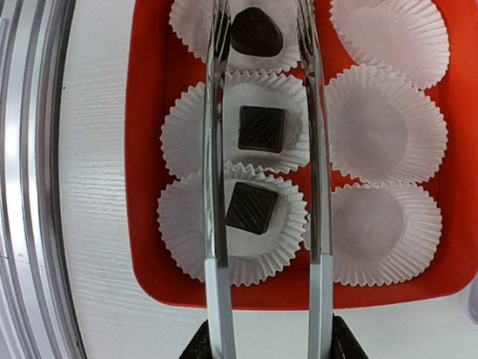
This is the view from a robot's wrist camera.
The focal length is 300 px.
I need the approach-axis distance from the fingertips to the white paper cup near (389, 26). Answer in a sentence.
The approach depth from the fingertips to the white paper cup near (389, 26) is about 13.4 cm.
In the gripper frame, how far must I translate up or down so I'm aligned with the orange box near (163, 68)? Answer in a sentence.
The TCP, moving up or down in the gripper frame to center on the orange box near (163, 68), needs to go 7.6 cm up.
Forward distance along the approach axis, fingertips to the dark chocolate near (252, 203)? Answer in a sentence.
The forward distance from the fingertips along the gripper's axis to the dark chocolate near (252, 203) is 8.8 cm.
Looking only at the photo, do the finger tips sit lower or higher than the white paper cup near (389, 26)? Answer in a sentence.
The finger tips are lower in the photo.
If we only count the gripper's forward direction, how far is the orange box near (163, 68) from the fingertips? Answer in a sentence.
Projected onto the approach axis, the distance from the fingertips to the orange box comes to 12.3 cm.
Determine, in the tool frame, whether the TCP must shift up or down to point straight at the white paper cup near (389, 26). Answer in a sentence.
In the end effector's frame, pointing straight at the white paper cup near (389, 26) requires the gripper to move up.
